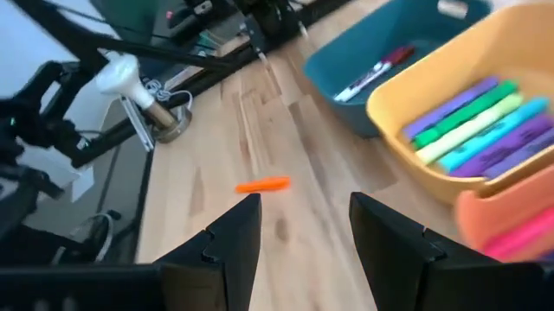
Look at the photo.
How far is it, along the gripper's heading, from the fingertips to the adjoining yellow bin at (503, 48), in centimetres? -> About 23.1 centimetres along the axis.
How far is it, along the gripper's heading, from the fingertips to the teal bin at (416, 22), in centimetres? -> About 35.7 centimetres along the axis.
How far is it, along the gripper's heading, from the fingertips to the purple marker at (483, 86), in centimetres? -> About 22.6 centimetres along the axis.
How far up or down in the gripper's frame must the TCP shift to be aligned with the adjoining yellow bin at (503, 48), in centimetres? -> Shift 5.9 centimetres up.
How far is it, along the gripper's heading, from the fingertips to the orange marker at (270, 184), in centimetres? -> About 26.4 centimetres along the axis.
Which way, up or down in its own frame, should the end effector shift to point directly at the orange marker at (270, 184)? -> It's down in the gripper's frame.
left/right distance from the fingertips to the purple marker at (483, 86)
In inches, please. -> From here, 8.7 inches to the right.
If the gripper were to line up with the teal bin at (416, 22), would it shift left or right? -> Going by the photo, right.
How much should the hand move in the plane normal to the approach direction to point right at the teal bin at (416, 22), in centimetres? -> It's 19.1 centimetres to the right and 9.6 centimetres up.
